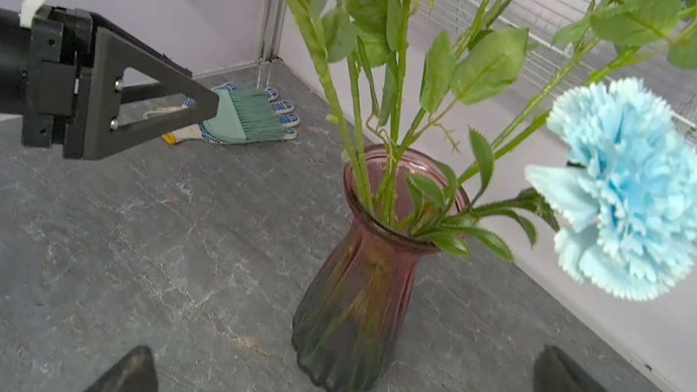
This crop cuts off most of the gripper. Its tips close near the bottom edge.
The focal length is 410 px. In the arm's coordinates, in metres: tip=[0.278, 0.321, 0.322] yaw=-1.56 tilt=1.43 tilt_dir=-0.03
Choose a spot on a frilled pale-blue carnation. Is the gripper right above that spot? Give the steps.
Frilled pale-blue carnation: pixel (631, 191)
Where the gripper would land: below the image
Error right in the image ≈ 0.097 m
Error up in the image ≈ 0.058 m
Image right, in the arm's axes = (cos(yaw), sin(yaw)) = (cos(-1.56), sin(-1.56)) = (0.011, -1.000)
Image up, in the arm's axes = (-sin(yaw), cos(yaw)) = (1.000, 0.011)
Move = error right × image right + error up × image up = 0.097 × (0.011, -1.000) + 0.058 × (1.000, 0.011) = (0.059, -0.096) m
Target = tip + move = (0.278, 0.321) + (0.059, -0.096) = (0.337, 0.225) m
Distance to move = √(0.059² + (-0.096)²) = 0.113 m
Lined up (within 0.02 m)? 0.113 ≥ 0.02, so no
